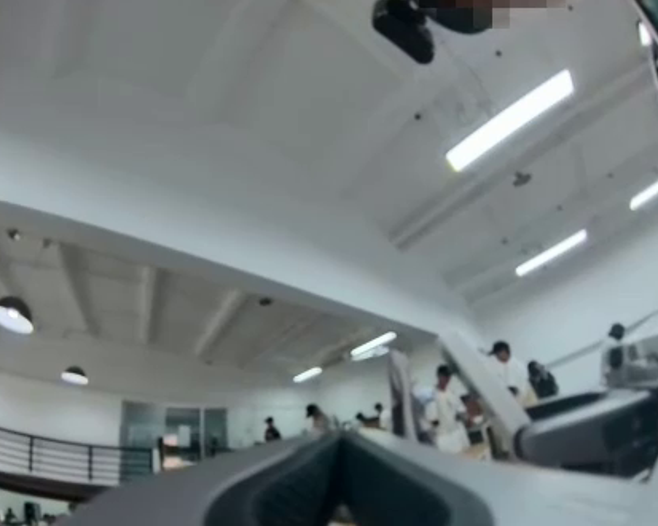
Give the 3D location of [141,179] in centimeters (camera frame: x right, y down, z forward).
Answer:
(-116.4, -57.0, 130.4)

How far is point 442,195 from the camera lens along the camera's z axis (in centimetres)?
300.6

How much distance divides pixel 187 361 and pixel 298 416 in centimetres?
344.2

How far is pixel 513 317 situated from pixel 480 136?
13.535 feet

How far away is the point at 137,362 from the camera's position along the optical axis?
4.731 m

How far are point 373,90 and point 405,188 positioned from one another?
4.070ft

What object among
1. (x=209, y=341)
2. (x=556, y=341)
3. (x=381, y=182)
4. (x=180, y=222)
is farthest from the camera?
(x=209, y=341)

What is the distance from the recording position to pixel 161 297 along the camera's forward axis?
3917mm

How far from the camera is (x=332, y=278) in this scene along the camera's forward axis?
1.971 m

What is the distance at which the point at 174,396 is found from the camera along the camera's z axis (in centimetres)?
495.1

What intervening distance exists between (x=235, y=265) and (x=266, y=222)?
536mm

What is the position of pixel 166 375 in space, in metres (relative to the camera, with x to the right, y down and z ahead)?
(-4.260, 2.722, 5.089)

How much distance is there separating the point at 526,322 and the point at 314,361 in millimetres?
5095

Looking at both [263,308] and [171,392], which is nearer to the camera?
[263,308]

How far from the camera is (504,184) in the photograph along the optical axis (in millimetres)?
2817

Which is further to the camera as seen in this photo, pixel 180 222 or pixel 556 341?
pixel 556 341

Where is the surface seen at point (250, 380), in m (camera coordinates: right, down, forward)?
(-2.264, 3.255, 6.100)

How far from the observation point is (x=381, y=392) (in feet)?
16.286

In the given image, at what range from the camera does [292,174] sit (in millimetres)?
2522

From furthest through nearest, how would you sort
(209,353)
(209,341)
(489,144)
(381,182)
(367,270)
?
1. (209,353)
2. (209,341)
3. (381,182)
4. (367,270)
5. (489,144)

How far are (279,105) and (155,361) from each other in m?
6.280

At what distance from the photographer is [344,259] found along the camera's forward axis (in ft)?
7.447

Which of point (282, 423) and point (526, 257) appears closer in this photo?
point (526, 257)
